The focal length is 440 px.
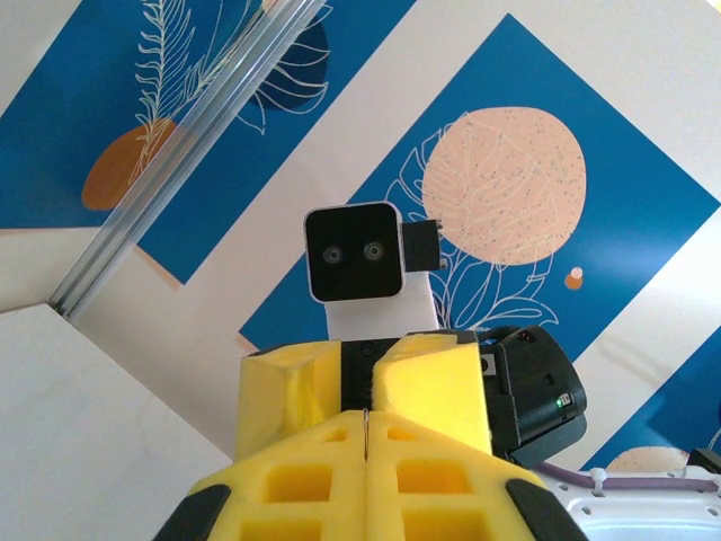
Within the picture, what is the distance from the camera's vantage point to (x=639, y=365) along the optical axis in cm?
66.7

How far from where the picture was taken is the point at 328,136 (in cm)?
65.7

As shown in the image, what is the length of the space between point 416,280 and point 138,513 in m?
0.457

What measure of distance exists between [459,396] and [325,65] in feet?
2.087

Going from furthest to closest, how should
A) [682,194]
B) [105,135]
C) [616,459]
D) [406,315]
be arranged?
[616,459], [682,194], [105,135], [406,315]

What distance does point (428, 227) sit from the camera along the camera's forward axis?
190mm

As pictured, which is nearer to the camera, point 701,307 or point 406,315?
point 406,315

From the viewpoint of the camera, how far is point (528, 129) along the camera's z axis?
643mm

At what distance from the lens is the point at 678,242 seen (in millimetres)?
647

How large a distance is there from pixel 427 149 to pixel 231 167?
29.5cm

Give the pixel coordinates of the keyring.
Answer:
(366, 433)

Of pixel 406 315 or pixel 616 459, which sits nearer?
pixel 406 315

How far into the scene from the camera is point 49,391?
1.683 feet

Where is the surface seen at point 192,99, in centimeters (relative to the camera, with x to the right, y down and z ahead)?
(-23.5, -23.6, 61.1)

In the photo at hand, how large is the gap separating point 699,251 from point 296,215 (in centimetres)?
59.9

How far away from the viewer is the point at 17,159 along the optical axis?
430mm

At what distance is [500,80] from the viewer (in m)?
0.638

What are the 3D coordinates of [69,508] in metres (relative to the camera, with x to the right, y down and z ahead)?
(-0.281, 0.230, 0.421)
